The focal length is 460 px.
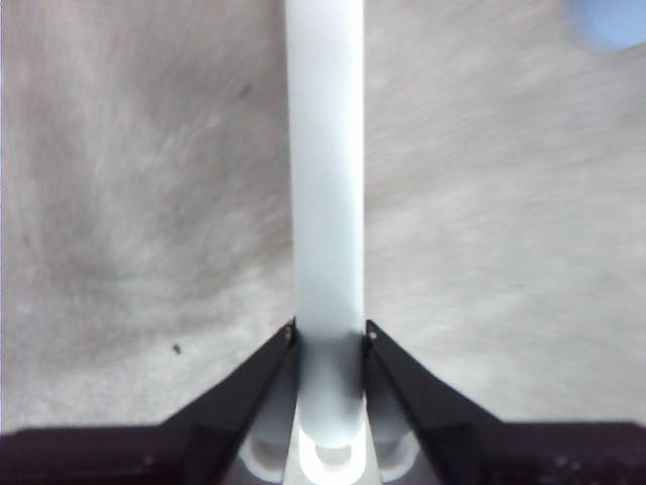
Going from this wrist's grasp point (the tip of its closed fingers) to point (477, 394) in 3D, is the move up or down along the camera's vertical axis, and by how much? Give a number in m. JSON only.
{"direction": "down", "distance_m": 0.047}

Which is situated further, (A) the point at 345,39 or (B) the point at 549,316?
(B) the point at 549,316

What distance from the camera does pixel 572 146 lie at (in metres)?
0.244

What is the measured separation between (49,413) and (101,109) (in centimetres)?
13.3

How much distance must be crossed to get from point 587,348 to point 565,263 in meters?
0.045

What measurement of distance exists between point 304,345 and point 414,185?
0.132 metres

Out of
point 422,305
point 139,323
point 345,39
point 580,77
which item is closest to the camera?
point 345,39

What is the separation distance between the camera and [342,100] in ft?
0.356

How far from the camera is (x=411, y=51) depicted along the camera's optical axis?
23.3cm

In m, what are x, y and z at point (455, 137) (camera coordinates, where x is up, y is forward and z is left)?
(0.054, 0.233, -0.063)

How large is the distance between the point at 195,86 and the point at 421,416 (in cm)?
18.6

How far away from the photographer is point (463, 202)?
0.231 meters

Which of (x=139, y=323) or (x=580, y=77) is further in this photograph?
(x=580, y=77)

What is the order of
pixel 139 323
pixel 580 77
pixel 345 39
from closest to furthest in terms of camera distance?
pixel 345 39
pixel 139 323
pixel 580 77

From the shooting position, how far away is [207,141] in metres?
0.212

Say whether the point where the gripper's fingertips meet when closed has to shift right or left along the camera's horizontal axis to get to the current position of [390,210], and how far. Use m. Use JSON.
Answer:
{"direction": "right", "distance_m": 0.029}

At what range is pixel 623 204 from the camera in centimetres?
24.7

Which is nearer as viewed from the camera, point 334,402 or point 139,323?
point 334,402

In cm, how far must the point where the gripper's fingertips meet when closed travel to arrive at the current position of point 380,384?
3.2

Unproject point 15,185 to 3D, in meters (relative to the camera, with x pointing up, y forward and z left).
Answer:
(0.025, 0.198, 0.135)

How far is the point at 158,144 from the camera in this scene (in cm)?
20.9

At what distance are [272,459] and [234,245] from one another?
0.409ft

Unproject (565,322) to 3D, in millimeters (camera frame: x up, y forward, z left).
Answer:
(-41, 236, -120)

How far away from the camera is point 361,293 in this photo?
117 millimetres

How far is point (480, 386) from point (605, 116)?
159mm

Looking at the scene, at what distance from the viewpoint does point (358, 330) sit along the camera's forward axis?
11.7cm

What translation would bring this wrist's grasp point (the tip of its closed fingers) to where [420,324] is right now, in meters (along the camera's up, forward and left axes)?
(-0.013, 0.090, -0.044)
